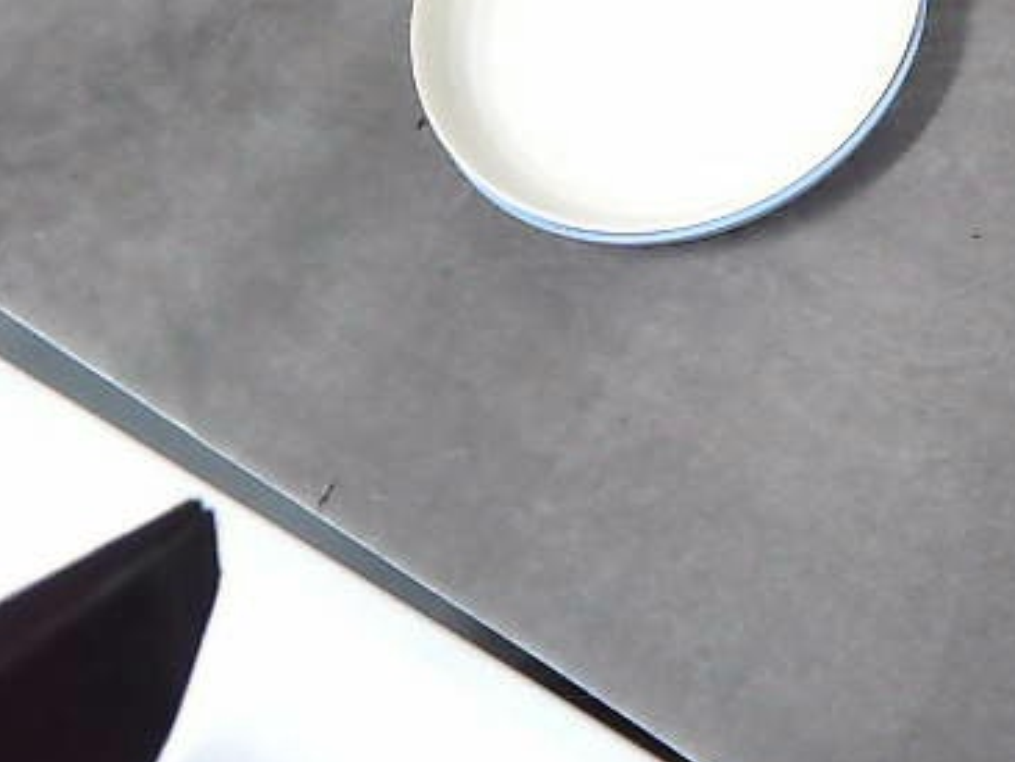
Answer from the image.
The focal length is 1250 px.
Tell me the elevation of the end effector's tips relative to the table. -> 283 mm.
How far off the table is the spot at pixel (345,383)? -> 0 mm.
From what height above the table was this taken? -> 402 mm.
